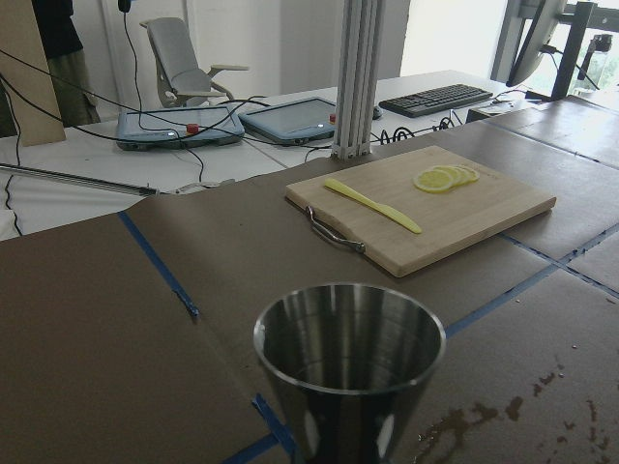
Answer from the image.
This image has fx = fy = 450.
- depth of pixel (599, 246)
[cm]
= 58
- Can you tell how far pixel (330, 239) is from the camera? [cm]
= 57
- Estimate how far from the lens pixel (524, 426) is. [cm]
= 35
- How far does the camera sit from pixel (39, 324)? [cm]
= 42
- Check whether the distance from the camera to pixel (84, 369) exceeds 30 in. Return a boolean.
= false
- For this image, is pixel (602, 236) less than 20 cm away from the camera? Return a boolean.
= false
